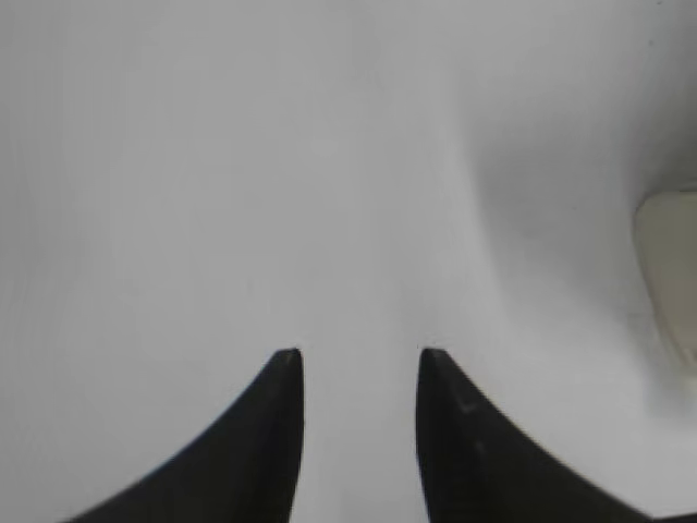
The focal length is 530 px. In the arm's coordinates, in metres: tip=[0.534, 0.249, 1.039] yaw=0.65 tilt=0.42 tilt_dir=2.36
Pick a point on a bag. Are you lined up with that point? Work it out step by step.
Bag: pixel (670, 262)
Spot straight below the gripper: (376, 312)
Gap right in the image ≈ 0.186 m
Gap up in the image ≈ 0.037 m
Image right, in the arm's axes = (cos(yaw), sin(yaw)) = (cos(0.65), sin(0.65)) = (0.796, 0.605)
Image up, in the arm's axes = (-sin(yaw), cos(yaw)) = (-0.605, 0.796)
Move = gap right × image right + gap up × image up = 0.186 × (0.796, 0.605) + 0.037 × (-0.605, 0.796) = (0.126, 0.142) m
New position = tip + move = (0.534, 0.249) + (0.126, 0.142) = (0.660, 0.391) m
Distance to move = √(0.126² + 0.142²) = 0.190 m
Lined up (within 0.02 m)? 0.190 ≥ 0.02, so no
